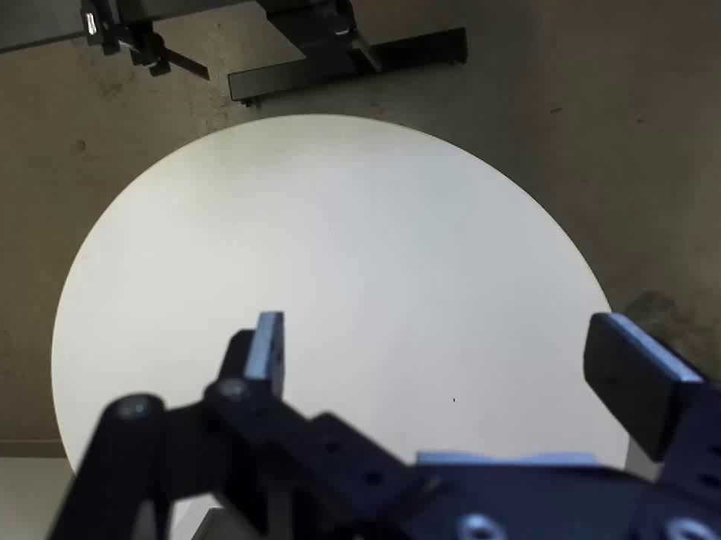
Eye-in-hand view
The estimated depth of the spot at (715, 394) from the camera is one hundred eighteen millimetres.
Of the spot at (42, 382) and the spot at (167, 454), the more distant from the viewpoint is the spot at (42, 382).
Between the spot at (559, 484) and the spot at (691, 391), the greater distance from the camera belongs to the spot at (691, 391).
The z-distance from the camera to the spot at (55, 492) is one thousand five hundred four millimetres.
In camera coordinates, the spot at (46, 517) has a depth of one thousand three hundred ninety-one millimetres.
